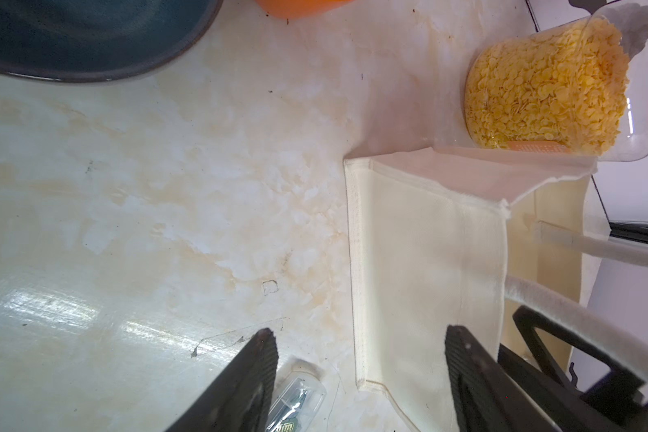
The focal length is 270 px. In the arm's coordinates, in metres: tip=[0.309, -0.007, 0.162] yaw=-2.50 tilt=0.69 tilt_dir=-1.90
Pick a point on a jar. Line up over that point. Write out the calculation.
Jar: at (620, 81)
Going straight down, the gripper lands at: (251, 245)
Error right in the picture ~ 0.273 m
Error up in the picture ~ 0.123 m
Picture right, in the arm's axes = (cos(yaw), sin(yaw)) = (cos(-2.50), sin(-2.50)) = (-0.801, -0.598)
Picture up, in the arm's axes = (-sin(yaw), cos(yaw)) = (0.598, -0.801)
Move = error right * picture right + error up * picture up = 0.273 * (-0.801, -0.598) + 0.123 * (0.598, -0.801) = (-0.145, -0.262) m
Goal = tip + move = (0.309, -0.007) + (-0.145, -0.262) = (0.164, -0.269) m
Length of the move = sqrt((-0.145)**2 + (-0.262)**2) = 0.299 m
Lined up before the move (within 0.02 m)? 0.299 >= 0.02, so no
